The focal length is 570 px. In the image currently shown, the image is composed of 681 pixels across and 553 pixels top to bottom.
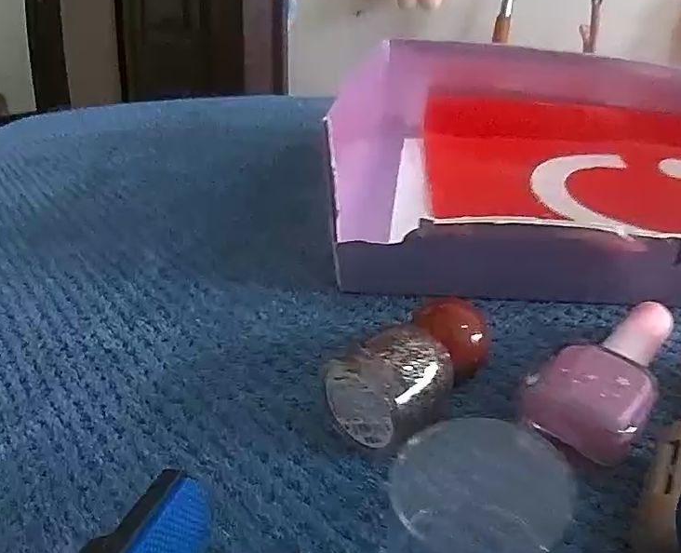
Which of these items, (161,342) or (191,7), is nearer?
(161,342)

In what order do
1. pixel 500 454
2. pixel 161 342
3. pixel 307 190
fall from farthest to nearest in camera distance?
pixel 307 190
pixel 161 342
pixel 500 454

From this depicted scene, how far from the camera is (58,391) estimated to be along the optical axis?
0.18 metres

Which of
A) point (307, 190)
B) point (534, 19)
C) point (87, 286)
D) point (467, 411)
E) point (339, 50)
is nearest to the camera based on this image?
point (467, 411)

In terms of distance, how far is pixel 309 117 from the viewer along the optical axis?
447 mm

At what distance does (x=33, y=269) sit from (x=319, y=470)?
190 mm

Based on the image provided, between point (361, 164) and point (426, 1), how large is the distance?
41.78 inches

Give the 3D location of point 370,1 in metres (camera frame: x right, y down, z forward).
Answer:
(0.051, -0.659, 1.270)

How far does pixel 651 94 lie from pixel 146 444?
0.39 m

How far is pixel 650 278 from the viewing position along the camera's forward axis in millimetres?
194

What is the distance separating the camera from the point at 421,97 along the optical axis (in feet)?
1.27

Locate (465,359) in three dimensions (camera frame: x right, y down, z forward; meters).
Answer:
(0.037, 0.025, 0.168)

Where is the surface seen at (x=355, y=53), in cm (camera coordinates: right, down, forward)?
(2.3, -54.7, 134.2)

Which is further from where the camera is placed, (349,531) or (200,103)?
(200,103)

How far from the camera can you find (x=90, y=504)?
5.53 inches

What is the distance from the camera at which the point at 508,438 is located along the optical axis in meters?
0.12

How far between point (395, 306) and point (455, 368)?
0.176 ft

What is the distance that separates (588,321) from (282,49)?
68.5cm

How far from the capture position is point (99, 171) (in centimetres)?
36.9

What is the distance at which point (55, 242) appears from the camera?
28.0 cm

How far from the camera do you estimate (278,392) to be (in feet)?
0.59

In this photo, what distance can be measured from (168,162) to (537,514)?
33.4 centimetres
